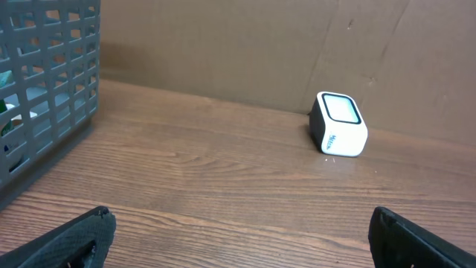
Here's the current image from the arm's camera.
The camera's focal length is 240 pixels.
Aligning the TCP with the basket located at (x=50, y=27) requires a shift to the left.
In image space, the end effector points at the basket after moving up.
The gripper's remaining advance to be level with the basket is twenty-one centimetres.
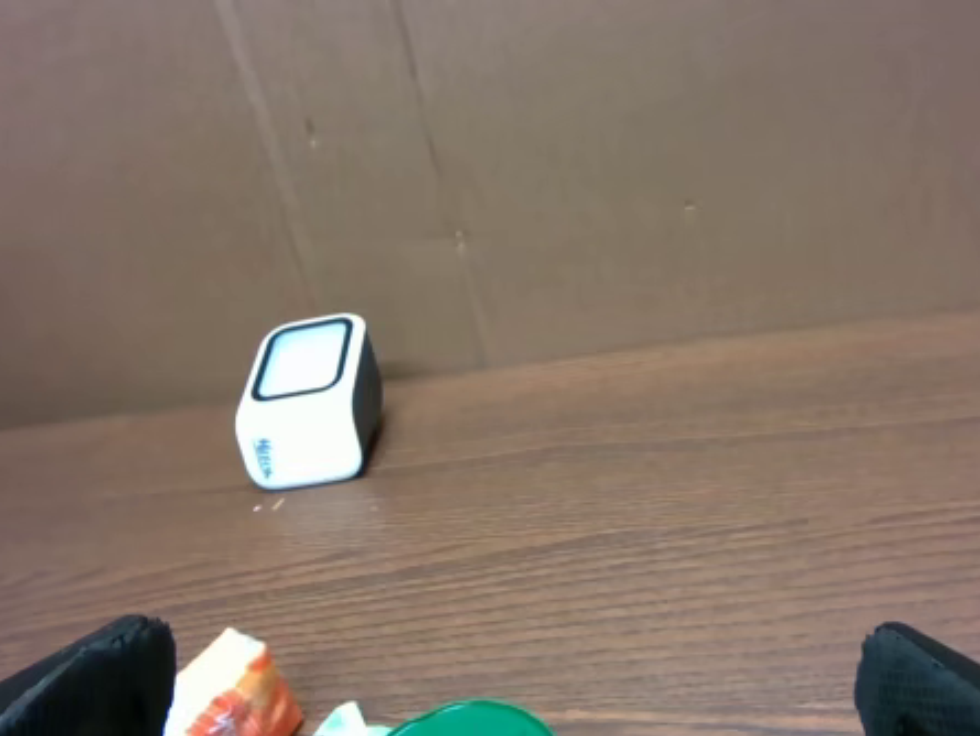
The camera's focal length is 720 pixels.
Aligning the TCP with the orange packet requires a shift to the left.
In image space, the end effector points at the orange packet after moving down.
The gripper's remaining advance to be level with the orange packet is fourteen centimetres.
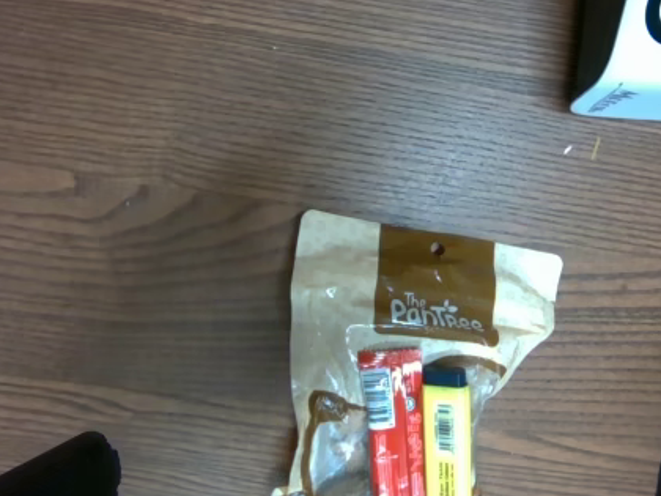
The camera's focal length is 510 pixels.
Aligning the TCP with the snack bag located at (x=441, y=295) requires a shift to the right.
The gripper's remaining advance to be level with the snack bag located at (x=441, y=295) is eighteen centimetres.
